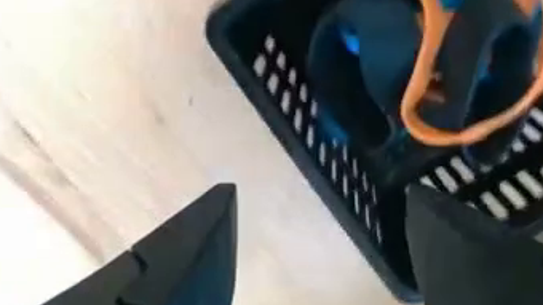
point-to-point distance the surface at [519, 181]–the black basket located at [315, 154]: 7.5 centimeters.
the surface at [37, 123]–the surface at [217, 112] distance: 6.9 centimeters.
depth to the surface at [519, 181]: 17.6 centimeters.
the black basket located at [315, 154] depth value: 15.5 centimeters.
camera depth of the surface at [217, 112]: 19.9 centimeters.
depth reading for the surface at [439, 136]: 14.3 centimeters.
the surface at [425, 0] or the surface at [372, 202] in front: The surface at [425, 0].
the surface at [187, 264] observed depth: 7.0 centimeters.
